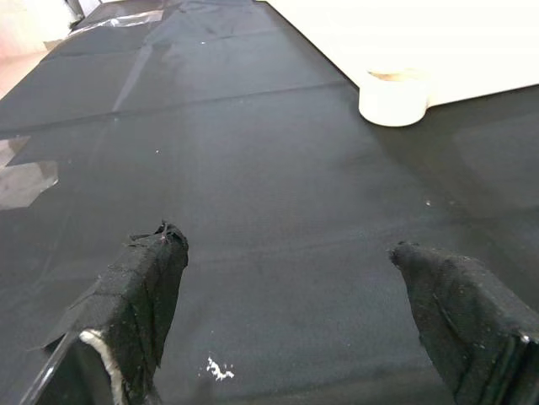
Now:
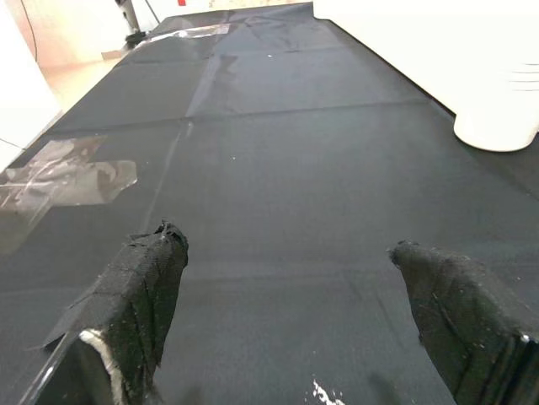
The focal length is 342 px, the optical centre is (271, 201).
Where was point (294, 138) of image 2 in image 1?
[218, 127]
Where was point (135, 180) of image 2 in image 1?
[55, 181]
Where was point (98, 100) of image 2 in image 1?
[21, 99]
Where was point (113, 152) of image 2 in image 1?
[35, 153]
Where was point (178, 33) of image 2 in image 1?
[109, 22]
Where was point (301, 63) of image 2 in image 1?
[233, 49]
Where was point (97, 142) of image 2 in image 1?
[19, 143]
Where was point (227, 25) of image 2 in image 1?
[161, 12]
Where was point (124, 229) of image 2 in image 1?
[43, 231]
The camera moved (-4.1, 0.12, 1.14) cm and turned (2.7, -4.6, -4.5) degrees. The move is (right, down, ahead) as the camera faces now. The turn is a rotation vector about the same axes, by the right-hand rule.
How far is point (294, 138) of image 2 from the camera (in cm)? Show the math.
Match in image 1: (218, 127)
Lens distortion: small
Without the rotation = (218, 127) rotated by (-2.7, 4.6, 4.5) degrees = (251, 141)
Disparity in x = 251 - 294 = -43 px
Pixels from centre = 251 - 271 = -20 px
Depth = (focal length · move right - pixels from centre · move ahead) / disparity = (342 · (-4.1) - (-20) · 1.14) / (-43) = (-1402.2 - (-22.8)) / (-43) = -1379.4 / (-43) = 32.1 cm
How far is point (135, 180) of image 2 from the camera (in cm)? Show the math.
Match in image 1: (55, 181)
Lens distortion: small
Without the rotation = (55, 181) rotated by (-2.7, 4.6, 4.5) degrees = (94, 183)
Disparity in x = 94 - 135 = -41 px
Pixels from centre = 94 - 271 = -177 px
Depth = (focal length · move right - pixels from centre · move ahead) / disparity = (342 · (-4.1) - (-177) · 1.14) / (-41) = (-1402.2 - (-201.78)) / (-41) = -1200.42 / (-41) = 29.3 cm
